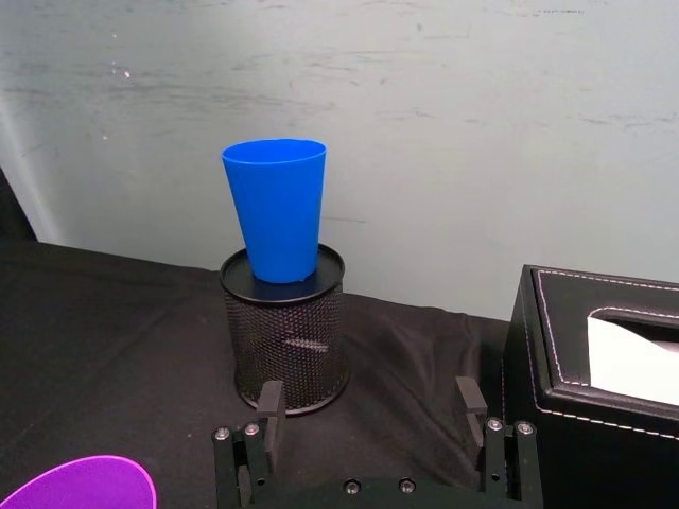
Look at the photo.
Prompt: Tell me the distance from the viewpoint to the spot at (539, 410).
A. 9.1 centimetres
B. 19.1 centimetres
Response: B.

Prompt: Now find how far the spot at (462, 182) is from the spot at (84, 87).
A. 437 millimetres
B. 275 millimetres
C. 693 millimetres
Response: C.

